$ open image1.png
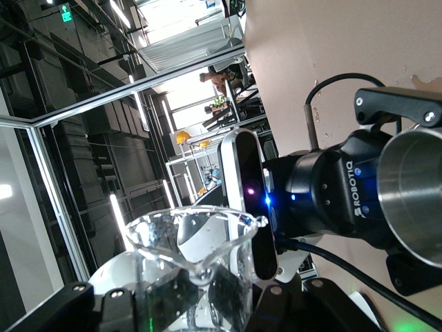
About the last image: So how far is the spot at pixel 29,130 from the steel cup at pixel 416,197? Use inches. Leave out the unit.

63.0

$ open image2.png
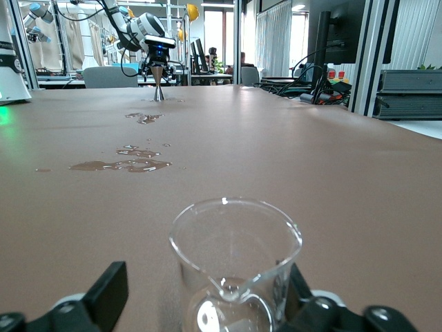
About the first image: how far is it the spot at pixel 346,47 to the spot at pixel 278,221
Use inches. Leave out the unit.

13.4

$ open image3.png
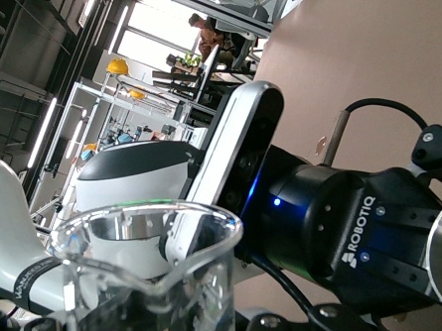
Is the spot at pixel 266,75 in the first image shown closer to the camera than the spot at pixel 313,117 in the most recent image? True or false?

False.

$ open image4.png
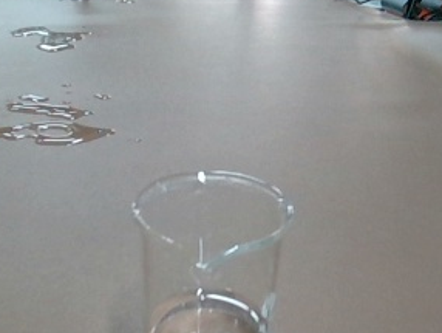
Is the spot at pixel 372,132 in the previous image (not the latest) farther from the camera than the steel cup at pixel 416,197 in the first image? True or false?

True.

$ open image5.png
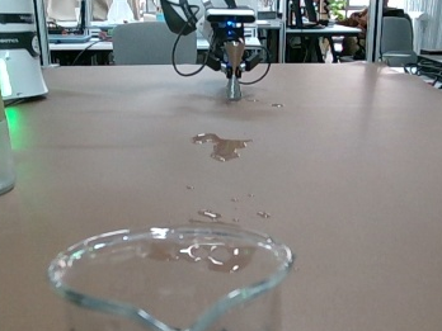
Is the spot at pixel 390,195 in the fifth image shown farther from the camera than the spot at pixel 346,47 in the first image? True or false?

True.

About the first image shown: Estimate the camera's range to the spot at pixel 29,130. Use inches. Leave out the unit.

52.0

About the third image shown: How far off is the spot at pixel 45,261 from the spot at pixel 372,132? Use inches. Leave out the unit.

16.2

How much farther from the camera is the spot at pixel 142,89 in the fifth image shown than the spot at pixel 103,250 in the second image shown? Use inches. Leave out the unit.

41.0

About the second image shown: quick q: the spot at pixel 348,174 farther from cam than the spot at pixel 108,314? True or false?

True.

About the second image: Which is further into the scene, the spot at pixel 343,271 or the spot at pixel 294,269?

spot at pixel 343,271

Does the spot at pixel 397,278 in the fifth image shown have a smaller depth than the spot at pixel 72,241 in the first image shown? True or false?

True.

